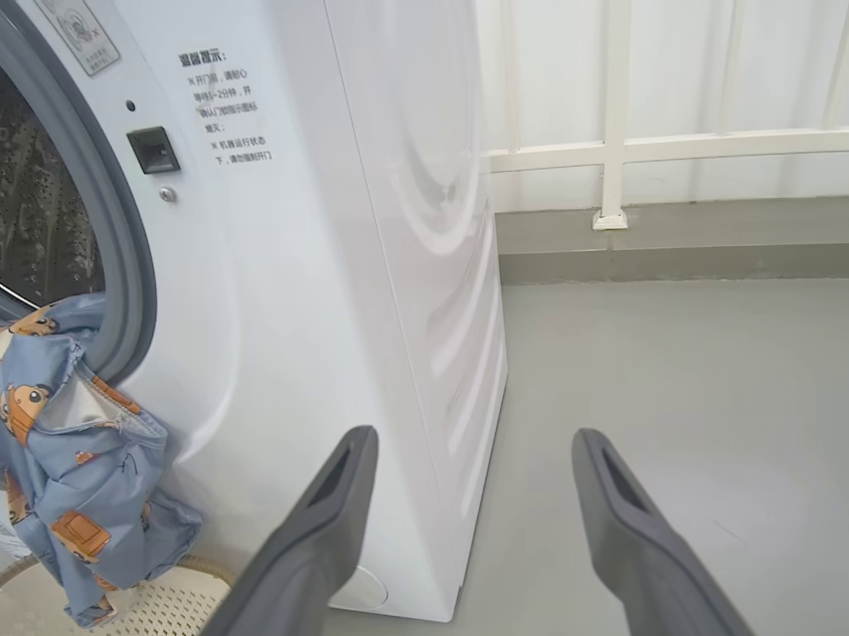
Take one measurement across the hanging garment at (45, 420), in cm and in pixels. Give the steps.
Actual span ≈ 20.8 cm
Edge pixels: (0, 326), (126, 588)
Span in the image = √((126 − 0)² + (588 − 326)²) = 291 px
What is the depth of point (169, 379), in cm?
32.0
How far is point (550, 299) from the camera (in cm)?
86.4
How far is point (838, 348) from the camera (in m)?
0.663
